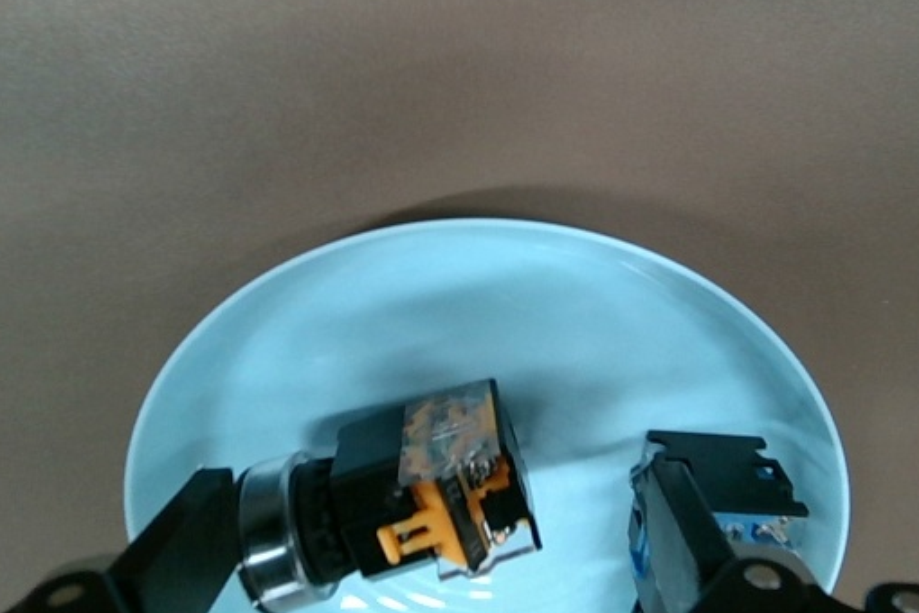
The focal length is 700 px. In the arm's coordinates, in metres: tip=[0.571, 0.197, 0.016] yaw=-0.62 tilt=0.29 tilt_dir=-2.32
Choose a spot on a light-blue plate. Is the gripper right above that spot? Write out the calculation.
Light-blue plate: at (501, 300)
Where the gripper would land: (446, 479)
Offset right in the picture ≈ 0.012 m
Offset up in the picture ≈ 0.036 m
Picture right, in the arm's axes = (cos(yaw), sin(yaw)) = (cos(-0.62), sin(-0.62)) = (0.814, -0.581)
Picture up, in the arm's axes = (-sin(yaw), cos(yaw)) = (0.581, 0.814)
Move = offset right · picture right + offset up · picture up = 0.012 · (0.814, -0.581) + 0.036 · (0.581, 0.814) = (0.031, 0.022) m
New position = tip + move = (0.571, 0.197) + (0.031, 0.022) = (0.602, 0.219) m
Distance to move = √(0.031² + 0.022²) = 0.038 m
Lined up (within 0.02 m)? 0.038 ≥ 0.02, so no
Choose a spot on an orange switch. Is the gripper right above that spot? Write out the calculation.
Orange switch: at (420, 491)
Where the gripper would land: (446, 479)
Offset right in the picture ≈ -0.005 m
Offset up in the picture ≈ 0.006 m
Picture right, in the arm's axes = (cos(yaw), sin(yaw)) = (cos(-0.62), sin(-0.62)) = (0.814, -0.581)
Picture up, in the arm's axes = (-sin(yaw), cos(yaw)) = (0.581, 0.814)
Move = offset right · picture right + offset up · picture up = -0.005 · (0.814, -0.581) + 0.006 · (0.581, 0.814) = (-0.001, 0.008) m
New position = tip + move = (0.571, 0.197) + (-0.001, 0.008) = (0.570, 0.205) m
Distance to move = √((-0.001)² + 0.008²) = 0.008 m
Lined up (within 0.02 m)? 0.008 < 0.02, so yes
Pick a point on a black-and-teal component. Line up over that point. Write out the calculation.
Black-and-teal component: at (725, 491)
Where the gripper would land: (446, 479)
Offset right in the picture ≈ 0.066 m
Offset up in the picture ≈ -0.005 m
Picture right, in the arm's axes = (cos(yaw), sin(yaw)) = (cos(-0.62), sin(-0.62)) = (0.814, -0.581)
Picture up, in the arm's axes = (-sin(yaw), cos(yaw)) = (0.581, 0.814)
Move = offset right · picture right + offset up · picture up = 0.066 · (0.814, -0.581) + (-0.005) · (0.581, 0.814) = (0.051, -0.042) m
New position = tip + move = (0.571, 0.197) + (0.051, -0.042) = (0.622, 0.155) m
Distance to move = √(0.051² + (-0.042)²) = 0.066 m
Lined up already (within 0.02 m)? 0.066 ≥ 0.02, so no
